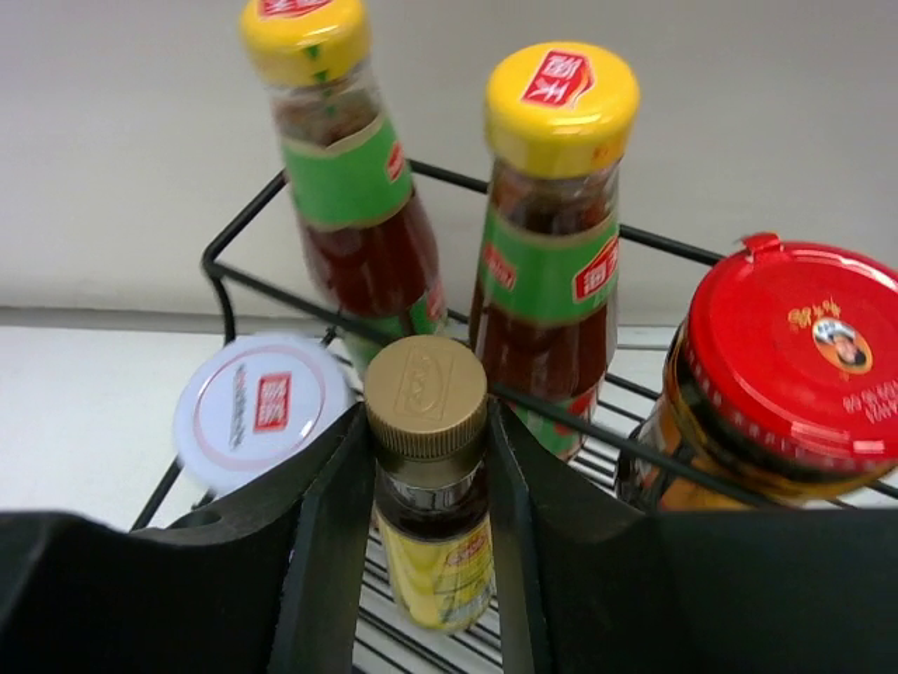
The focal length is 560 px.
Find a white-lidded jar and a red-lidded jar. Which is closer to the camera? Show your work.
White-lidded jar: at (272, 389), depth ≈ 19.1 cm
Red-lidded jar: at (778, 403), depth ≈ 13.0 cm
Depths: 13.0 < 19.1
Closer to the camera: red-lidded jar
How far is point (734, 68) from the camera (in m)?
0.29
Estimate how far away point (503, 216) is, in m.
0.14
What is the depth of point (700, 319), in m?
0.14
